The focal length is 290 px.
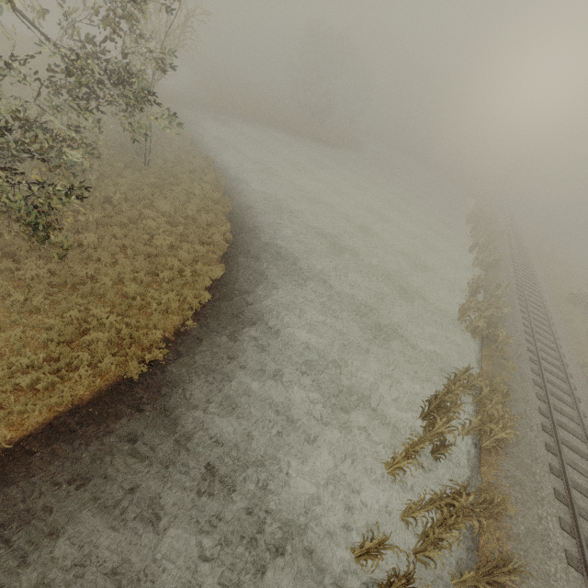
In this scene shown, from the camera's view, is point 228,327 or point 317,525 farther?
point 228,327

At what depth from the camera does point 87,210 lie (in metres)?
12.3

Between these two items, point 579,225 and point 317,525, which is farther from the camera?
point 579,225

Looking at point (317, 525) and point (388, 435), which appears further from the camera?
point (388, 435)

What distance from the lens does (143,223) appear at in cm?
1376

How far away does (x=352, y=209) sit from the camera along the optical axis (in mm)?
26672

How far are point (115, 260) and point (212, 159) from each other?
14845 mm

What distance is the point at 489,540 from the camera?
855cm

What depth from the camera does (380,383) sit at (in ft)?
39.9

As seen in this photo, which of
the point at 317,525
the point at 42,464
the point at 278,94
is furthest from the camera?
the point at 278,94

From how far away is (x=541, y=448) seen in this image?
11289 millimetres

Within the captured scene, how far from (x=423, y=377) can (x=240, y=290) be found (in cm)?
914

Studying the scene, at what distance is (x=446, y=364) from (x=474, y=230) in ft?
76.6

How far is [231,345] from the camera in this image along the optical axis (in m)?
10.7

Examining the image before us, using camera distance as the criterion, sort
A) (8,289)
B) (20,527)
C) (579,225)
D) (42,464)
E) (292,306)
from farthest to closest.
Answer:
(579,225) → (292,306) → (8,289) → (42,464) → (20,527)

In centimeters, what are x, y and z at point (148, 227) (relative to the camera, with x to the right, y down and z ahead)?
(-663, -303, 1338)

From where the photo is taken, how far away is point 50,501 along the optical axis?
20.3ft
